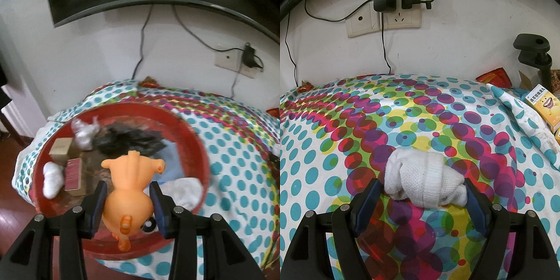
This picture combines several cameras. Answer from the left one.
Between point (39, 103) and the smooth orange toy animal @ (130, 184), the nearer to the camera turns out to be the smooth orange toy animal @ (130, 184).
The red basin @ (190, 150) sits 24.5 cm from the camera.
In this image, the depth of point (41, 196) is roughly 17.2 cm.
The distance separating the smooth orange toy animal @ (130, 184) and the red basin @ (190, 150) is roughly 18.2 cm.
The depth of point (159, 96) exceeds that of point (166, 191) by 26.1 cm.
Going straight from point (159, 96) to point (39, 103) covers 79.6 cm.
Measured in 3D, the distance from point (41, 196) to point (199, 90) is 55.5 cm.
